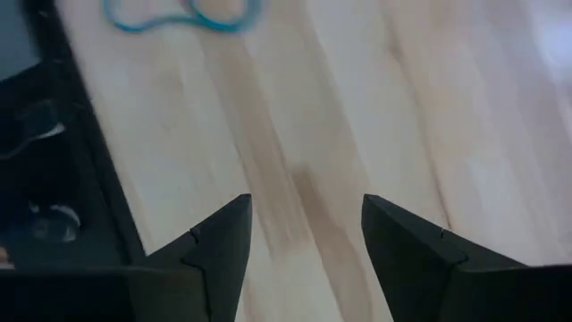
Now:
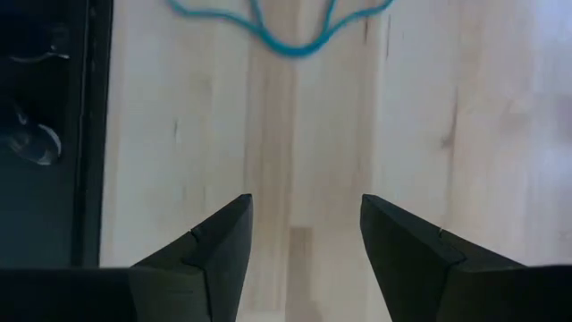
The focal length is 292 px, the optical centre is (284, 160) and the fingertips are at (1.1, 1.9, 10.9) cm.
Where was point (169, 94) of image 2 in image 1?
[149, 103]
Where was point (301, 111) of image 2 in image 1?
[262, 72]
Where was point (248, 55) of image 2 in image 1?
[200, 44]
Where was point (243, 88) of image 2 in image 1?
[207, 73]
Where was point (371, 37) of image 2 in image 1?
out of view
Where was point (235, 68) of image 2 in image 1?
[194, 59]
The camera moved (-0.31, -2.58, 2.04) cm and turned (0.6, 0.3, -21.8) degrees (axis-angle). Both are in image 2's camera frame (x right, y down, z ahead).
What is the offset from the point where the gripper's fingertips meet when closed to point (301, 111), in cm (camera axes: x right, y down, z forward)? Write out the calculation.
Match in image 1: (262, 72)
Lens distortion: small
Corrected for the turn = (262, 72) rotated by (-0.6, -0.3, 21.8) degrees = (294, 73)
Shift in y = 73 − 111 = -38 px
Pixels from centre = 73 − 160 = -87 px
Depth = (focal length × move down − pixels from centre × move ahead) ÷ shift = (292 × (-2.58) − (-87) × 2.04) ÷ (-38) = (-753.36 − (-177.48)) ÷ (-38) = -575.88 ÷ (-38) = 15.2 cm
Right of the camera = (x − centre x) × depth ÷ focal length = (301 − 284) × 15.2 ÷ 292 = 0.9 cm
Down from the camera = (y − centre y) × depth ÷ focal length = (111 − 160) × 15.2 ÷ 292 = -2.6 cm
Offset = (right, down, depth) − fingertips = (0.9, -2.6, 15.2) − (1.1, 1.9, 10.9) = (-0.2, -4.5, 4.3) cm
Between the fingers? no
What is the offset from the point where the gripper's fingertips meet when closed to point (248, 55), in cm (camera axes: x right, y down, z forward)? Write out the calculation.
Match in image 1: (200, 44)
Lens distortion: small
Corrected for the turn = (200, 44) rotated by (-0.6, -0.3, 21.8) degrees = (247, 24)
Shift in y = 24 − 55 = -31 px
Pixels from centre = 24 − 160 = -136 px
Depth = (focal length × move down − pixels from centre × move ahead) ÷ shift = (292 × (-2.58) − (-136) × 2.04) ÷ (-31) = (-753.36 − (-277.44)) ÷ (-31) = -475.92 ÷ (-31) = 15.4 cm
Right of the camera = (x − centre x) × depth ÷ focal length = (248 − 284) × 15.4 ÷ 292 = -1.9 cm
Down from the camera = (y − centre y) × depth ÷ focal length = (55 − 160) × 15.4 ÷ 292 = -5.5 cm
Offset = (right, down, depth) − fingertips = (-1.9, -5.5, 15.4) − (1.1, 1.9, 10.9) = (-3.0, -7.4, 4.5) cm
Between the fingers? no
